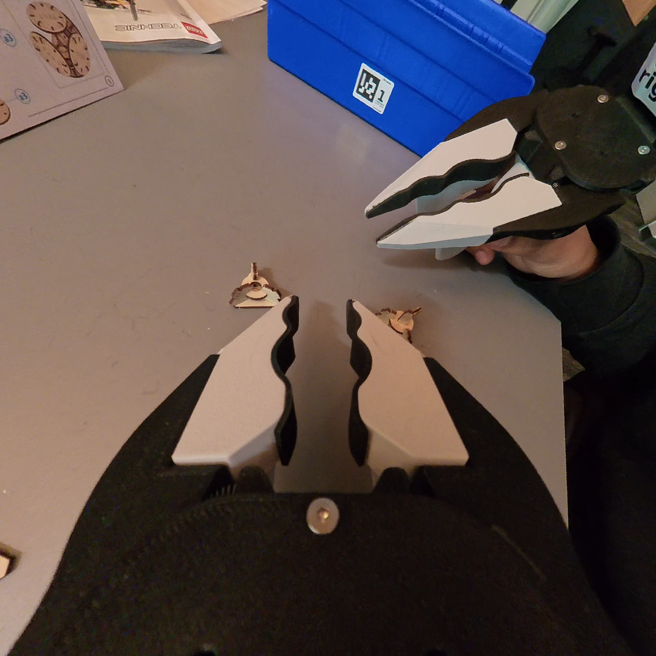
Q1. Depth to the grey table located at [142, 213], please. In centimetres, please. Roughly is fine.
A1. 19 cm

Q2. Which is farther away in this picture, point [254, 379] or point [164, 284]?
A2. Point [164, 284]

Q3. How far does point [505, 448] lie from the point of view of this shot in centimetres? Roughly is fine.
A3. 7 cm

